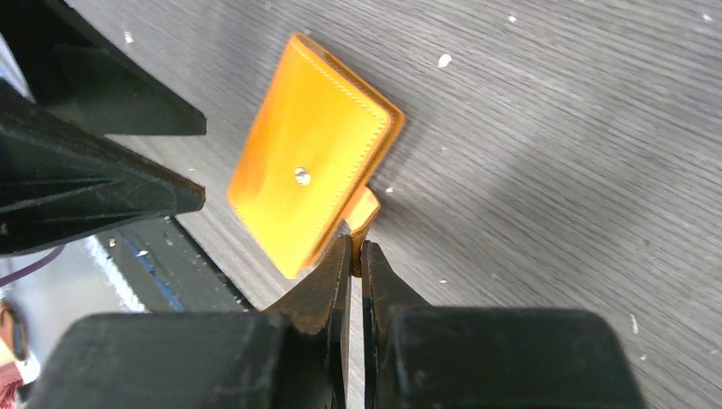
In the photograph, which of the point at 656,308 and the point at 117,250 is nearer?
the point at 656,308

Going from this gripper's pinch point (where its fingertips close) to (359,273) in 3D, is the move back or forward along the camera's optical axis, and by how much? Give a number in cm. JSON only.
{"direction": "back", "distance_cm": 2.2}

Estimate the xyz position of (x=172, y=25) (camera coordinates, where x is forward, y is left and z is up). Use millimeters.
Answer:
(260, 136, 129)

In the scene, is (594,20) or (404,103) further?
(404,103)

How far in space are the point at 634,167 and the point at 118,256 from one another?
40.5cm

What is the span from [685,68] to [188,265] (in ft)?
1.019

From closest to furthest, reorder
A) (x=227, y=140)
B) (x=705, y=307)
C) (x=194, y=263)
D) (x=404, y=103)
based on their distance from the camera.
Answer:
(x=705, y=307)
(x=404, y=103)
(x=227, y=140)
(x=194, y=263)

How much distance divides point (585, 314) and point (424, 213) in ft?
0.446

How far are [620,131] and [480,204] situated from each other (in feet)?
0.180

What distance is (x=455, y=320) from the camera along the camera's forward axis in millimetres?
33

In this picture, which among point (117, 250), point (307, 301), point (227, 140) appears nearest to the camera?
point (307, 301)

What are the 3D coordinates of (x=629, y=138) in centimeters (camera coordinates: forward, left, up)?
(12.3, -9.0, 2.3)

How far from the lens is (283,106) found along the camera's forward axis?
18.5cm

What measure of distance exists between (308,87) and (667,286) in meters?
0.161

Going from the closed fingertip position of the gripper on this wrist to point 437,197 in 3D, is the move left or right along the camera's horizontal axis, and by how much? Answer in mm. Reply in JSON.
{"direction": "right", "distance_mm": 36}

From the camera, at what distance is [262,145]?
0.650 ft

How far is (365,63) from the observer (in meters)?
0.176

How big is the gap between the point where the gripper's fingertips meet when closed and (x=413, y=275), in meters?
0.042

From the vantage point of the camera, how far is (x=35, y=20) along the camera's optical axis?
0.154 meters

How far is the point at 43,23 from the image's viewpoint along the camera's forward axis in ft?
0.511

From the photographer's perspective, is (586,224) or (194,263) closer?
(586,224)

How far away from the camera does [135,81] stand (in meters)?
0.180

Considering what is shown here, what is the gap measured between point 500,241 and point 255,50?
0.173m

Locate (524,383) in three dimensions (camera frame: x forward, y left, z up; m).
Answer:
(0.030, -0.013, -0.014)

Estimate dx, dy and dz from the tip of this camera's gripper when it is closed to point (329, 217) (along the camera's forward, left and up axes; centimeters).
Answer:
(2.7, 1.3, 1.1)

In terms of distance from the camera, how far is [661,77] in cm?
11.6

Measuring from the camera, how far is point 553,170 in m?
0.137
